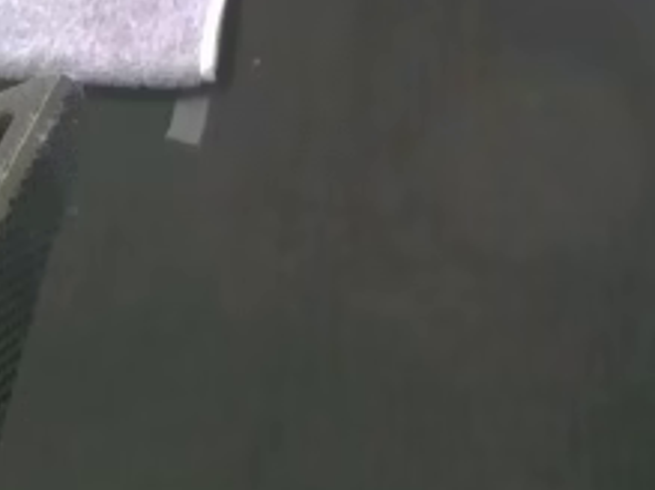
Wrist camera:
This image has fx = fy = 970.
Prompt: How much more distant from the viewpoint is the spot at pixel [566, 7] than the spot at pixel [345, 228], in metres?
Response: 0.07 m.

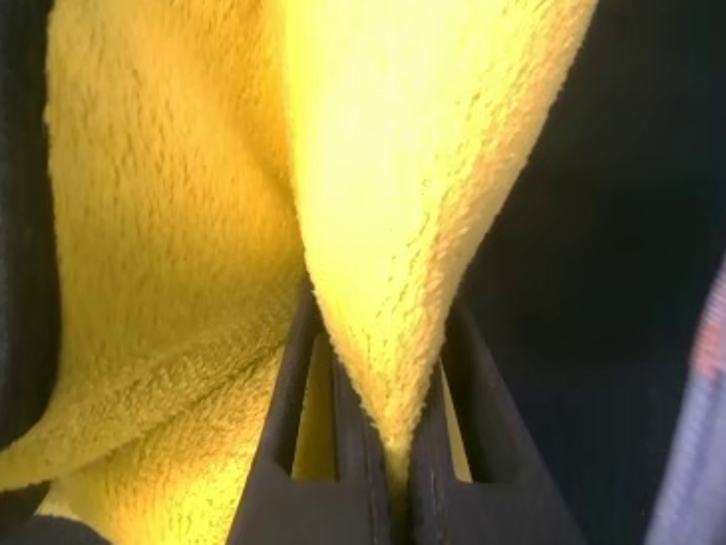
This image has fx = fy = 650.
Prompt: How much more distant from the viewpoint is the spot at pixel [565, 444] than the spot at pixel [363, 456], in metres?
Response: 0.13 m.

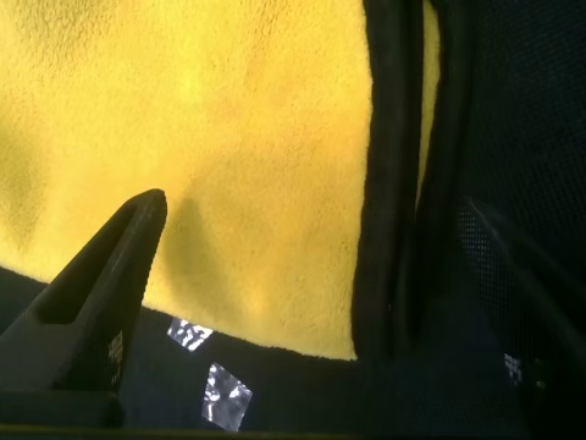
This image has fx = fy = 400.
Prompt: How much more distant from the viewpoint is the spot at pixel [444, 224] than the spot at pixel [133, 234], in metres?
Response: 0.04 m.

